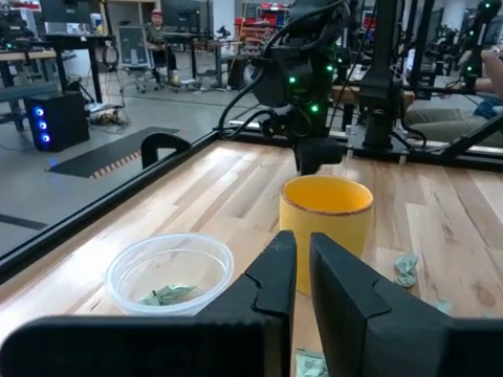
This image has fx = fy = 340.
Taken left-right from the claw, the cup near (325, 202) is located 40 millimeters right.
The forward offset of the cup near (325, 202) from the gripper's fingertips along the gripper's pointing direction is 228 millimeters.
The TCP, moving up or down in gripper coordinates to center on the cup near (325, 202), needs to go 74 millimeters down.
